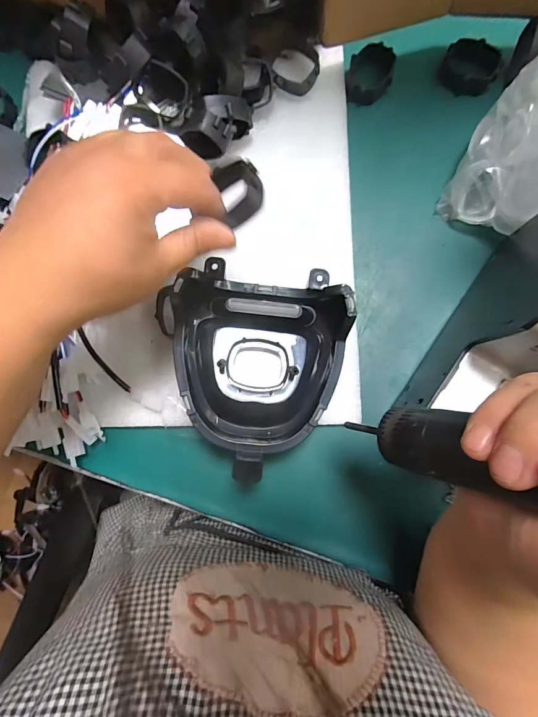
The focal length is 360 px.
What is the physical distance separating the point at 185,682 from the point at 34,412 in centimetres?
23.3

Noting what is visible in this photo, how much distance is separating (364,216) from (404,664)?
0.326m

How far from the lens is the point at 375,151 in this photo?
34.0 centimetres

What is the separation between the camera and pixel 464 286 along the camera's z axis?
32.2 cm

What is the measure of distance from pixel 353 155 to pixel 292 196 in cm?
6.6

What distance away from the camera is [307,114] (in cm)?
34.4

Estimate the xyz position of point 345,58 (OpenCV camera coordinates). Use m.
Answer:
(0.073, -0.284, 0.346)

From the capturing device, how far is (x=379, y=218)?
0.335 meters

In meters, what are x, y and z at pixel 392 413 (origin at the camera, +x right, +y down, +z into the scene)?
(0.067, 0.030, 0.197)

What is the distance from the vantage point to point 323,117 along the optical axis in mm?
343

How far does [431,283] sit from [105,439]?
1.063ft

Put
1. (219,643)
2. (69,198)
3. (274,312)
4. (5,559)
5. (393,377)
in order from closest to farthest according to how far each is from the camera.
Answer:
(69,198) → (219,643) → (274,312) → (393,377) → (5,559)

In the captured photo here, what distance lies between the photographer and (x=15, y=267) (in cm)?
16.4

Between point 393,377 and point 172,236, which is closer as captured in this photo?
point 172,236

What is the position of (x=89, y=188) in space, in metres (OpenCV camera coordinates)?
(-0.081, -0.077, 0.165)

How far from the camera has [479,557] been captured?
173 mm

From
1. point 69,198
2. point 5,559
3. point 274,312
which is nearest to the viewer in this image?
point 69,198

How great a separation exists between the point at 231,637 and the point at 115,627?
0.208 feet

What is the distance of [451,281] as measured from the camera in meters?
0.327

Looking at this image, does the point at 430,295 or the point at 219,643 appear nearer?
the point at 219,643

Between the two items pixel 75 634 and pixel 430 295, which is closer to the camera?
pixel 75 634

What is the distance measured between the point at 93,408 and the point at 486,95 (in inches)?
18.19

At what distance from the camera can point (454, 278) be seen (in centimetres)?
32.7
